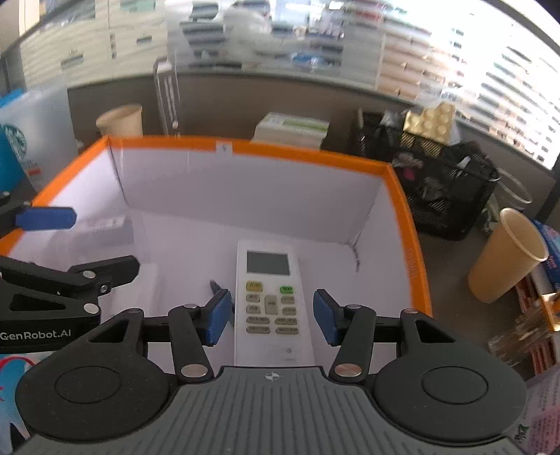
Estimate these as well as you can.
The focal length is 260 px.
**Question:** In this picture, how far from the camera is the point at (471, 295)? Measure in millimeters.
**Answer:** approx. 227 millimetres

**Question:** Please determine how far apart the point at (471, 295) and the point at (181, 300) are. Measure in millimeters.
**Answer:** approx. 310 millimetres

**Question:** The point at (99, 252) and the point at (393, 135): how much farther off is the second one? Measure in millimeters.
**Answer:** approx. 92 millimetres

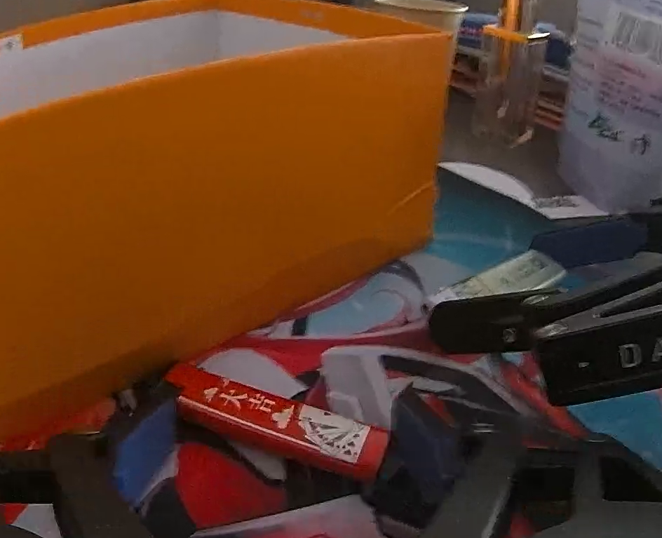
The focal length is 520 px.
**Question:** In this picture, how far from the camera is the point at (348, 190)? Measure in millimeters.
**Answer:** approx. 187 millimetres

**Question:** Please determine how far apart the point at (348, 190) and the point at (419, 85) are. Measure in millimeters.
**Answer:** approx. 50 millimetres

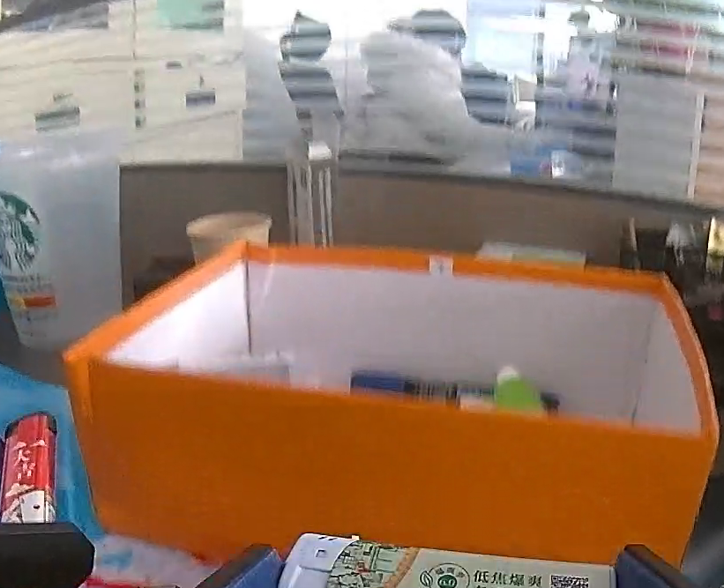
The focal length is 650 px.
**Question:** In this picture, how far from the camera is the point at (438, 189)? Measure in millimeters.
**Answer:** approx. 590 millimetres

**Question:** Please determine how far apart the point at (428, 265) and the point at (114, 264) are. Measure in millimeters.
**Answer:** approx. 326 millimetres

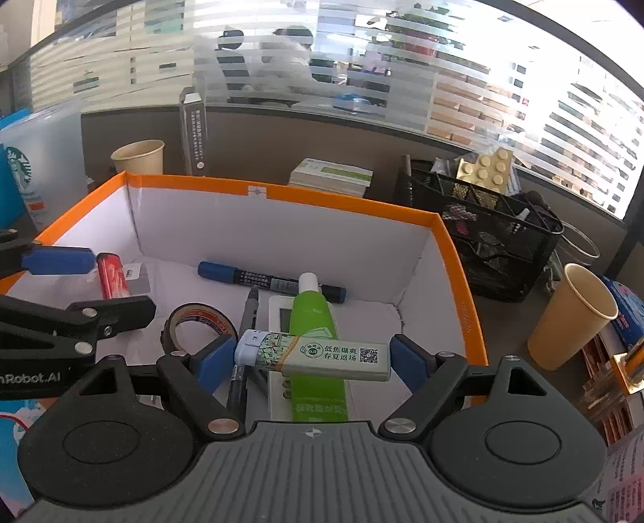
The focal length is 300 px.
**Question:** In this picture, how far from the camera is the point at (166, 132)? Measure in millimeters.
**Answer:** approx. 402 millimetres

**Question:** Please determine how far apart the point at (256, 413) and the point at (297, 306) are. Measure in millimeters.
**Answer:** approx. 82 millimetres

